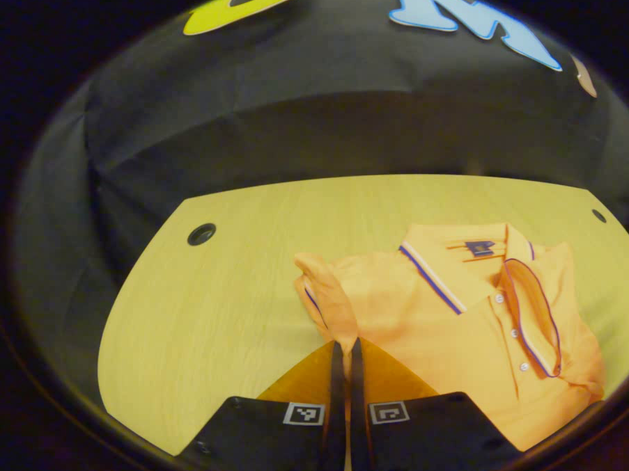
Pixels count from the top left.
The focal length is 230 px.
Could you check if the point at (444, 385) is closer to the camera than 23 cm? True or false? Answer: True
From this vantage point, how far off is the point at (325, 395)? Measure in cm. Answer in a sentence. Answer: In this image, the depth of the point at (325, 395) is roughly 6.8 cm.
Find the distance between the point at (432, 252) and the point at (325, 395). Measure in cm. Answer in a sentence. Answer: The point at (432, 252) and the point at (325, 395) are 21.3 cm apart.
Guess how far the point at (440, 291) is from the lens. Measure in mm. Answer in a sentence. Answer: The depth of the point at (440, 291) is 190 mm.
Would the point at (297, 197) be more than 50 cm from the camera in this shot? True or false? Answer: False
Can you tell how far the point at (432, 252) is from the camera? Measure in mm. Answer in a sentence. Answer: From the viewpoint of this photo, the point at (432, 252) is 227 mm away.
